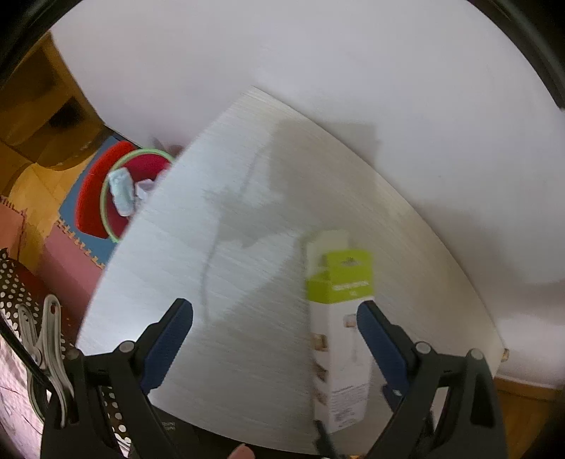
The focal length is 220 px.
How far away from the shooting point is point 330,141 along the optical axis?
9.61 inches

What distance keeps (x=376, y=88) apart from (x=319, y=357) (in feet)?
0.910

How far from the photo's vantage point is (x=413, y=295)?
0.265 meters

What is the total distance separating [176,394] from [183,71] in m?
0.441

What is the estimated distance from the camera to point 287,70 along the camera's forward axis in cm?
17.5

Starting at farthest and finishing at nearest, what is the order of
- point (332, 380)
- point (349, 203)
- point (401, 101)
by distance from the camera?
point (349, 203) > point (332, 380) > point (401, 101)

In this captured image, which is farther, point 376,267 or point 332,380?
point 376,267

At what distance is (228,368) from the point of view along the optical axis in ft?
0.675

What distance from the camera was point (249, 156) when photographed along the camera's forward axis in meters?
0.222

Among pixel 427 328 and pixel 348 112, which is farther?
pixel 427 328

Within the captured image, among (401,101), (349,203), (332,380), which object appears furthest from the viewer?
(349,203)

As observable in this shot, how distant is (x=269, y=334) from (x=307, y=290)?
2.44 inches

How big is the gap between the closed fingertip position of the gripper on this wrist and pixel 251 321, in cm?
9.9

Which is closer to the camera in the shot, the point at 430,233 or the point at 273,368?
the point at 273,368

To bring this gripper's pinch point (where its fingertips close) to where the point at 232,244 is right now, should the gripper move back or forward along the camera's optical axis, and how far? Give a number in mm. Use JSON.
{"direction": "forward", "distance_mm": 83}

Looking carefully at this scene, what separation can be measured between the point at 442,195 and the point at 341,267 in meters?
0.163

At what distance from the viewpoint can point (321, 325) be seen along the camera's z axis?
0.668 feet

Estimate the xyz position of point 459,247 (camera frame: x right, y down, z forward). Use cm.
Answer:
(29.4, 1.1, 24.9)

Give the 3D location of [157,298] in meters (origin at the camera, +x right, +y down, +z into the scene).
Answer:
(-0.120, 0.059, 0.194)

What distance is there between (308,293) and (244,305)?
0.222ft

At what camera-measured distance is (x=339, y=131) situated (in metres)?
0.222

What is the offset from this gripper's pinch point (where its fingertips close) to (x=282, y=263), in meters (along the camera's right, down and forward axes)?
(0.009, -0.011, 0.093)

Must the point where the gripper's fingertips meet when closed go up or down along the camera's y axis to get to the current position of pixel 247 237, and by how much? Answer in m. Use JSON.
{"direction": "up", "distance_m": 0.038}

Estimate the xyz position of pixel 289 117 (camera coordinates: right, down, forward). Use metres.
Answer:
(0.019, -0.151, 0.235)

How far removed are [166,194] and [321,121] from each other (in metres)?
0.192

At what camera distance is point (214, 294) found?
0.208 meters

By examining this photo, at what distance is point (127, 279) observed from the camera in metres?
0.187
